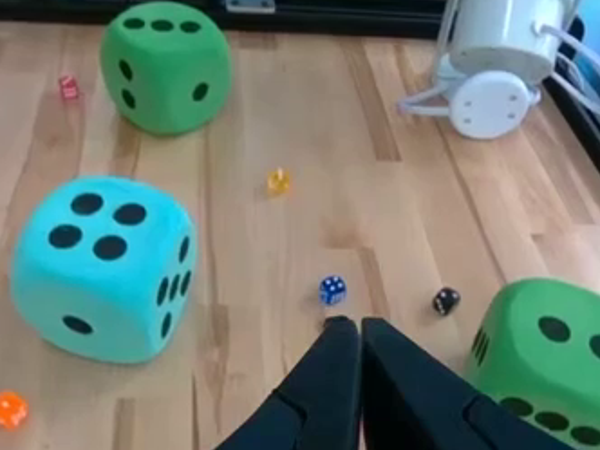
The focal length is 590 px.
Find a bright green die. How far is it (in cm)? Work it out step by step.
Pixel: (167, 75)
Endpoints: (166, 2), (166, 134)
Size in pixels = 134 - 2 = 132 px
Physical size ≈ 10.5 cm
Distance = focal length × physical size / size in pixels = 590 × 10.5 / 132 = 46.9 cm
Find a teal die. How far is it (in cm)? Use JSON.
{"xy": [107, 244], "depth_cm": 30.9}
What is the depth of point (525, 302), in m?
0.320
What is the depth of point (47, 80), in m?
0.519
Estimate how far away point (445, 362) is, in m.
0.382
